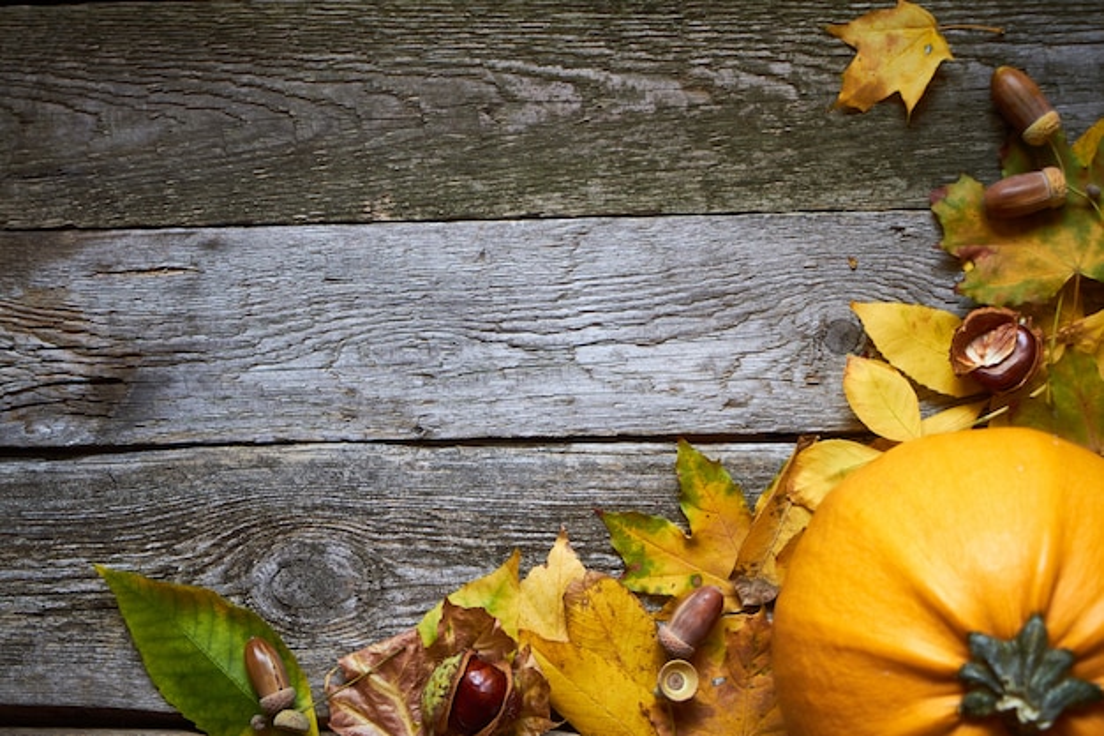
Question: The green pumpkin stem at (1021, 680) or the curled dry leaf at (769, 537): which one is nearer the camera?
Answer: the green pumpkin stem

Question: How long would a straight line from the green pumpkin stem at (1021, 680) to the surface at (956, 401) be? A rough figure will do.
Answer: about 0.15 m

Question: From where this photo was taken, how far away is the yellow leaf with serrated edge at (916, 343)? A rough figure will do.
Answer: about 0.65 m

